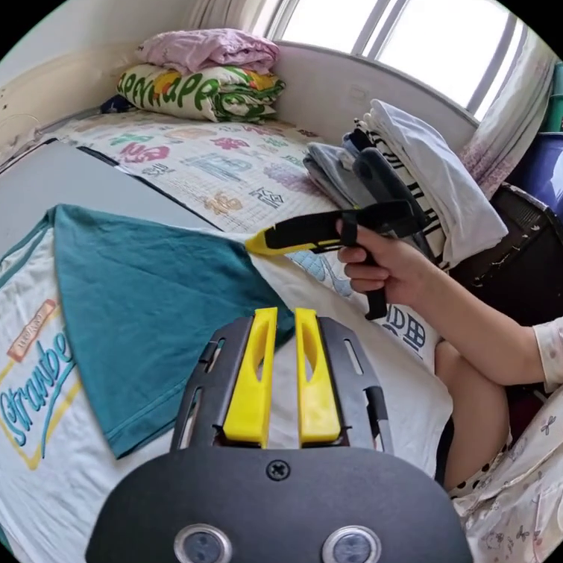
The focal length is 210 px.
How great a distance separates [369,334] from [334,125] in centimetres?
187.8

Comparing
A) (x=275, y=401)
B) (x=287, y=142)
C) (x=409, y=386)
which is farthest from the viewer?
(x=287, y=142)

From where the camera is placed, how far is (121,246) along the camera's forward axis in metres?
0.328

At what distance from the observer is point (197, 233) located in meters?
0.383

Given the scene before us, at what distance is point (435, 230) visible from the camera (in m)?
0.518

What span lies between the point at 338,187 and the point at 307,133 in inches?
52.48

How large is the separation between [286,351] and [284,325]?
0.041 metres

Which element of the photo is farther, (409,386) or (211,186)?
(211,186)

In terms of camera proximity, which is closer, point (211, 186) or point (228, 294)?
point (228, 294)

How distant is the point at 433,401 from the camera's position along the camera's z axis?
320 millimetres

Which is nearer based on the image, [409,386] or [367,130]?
[409,386]

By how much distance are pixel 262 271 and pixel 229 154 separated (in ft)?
2.291

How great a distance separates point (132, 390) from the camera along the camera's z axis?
20.2cm

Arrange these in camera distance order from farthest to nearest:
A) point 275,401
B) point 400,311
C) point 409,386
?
point 400,311
point 409,386
point 275,401

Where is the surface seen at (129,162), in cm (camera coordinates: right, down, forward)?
(-55.6, -46.0, 59.5)

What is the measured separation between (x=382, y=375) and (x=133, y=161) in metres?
0.993

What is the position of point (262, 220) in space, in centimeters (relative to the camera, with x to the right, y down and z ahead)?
(-5.0, -15.8, 53.3)

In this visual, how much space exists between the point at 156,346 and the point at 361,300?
400mm

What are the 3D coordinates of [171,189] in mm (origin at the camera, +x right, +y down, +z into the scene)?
(-307, -268, 524)

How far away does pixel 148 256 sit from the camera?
330 mm

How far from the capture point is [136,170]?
560 millimetres

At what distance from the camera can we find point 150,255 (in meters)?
0.333

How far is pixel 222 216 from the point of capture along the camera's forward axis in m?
0.497
